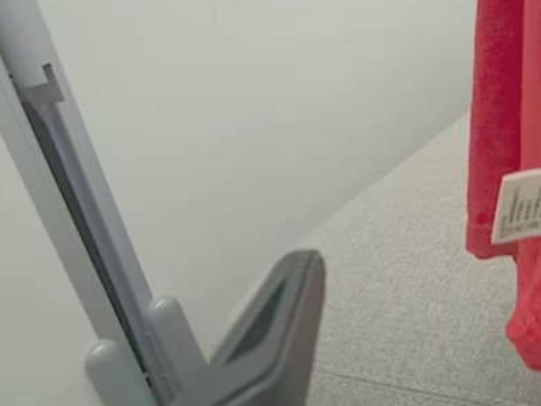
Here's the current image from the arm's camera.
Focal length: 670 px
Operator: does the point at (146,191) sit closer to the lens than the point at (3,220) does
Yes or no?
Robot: no
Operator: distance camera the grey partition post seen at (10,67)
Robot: The grey partition post seen at (10,67) sits about 26.2 inches away.
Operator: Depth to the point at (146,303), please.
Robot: The camera is 30.3 inches from the point at (146,303).
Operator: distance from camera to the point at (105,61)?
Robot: 28.3 inches, roughly.
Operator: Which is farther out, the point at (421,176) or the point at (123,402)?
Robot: The point at (123,402) is the more distant one.
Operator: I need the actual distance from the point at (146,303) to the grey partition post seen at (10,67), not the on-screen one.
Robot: ~10.4 inches
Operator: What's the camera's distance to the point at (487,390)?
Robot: Roughly 13.1 inches from the viewpoint.
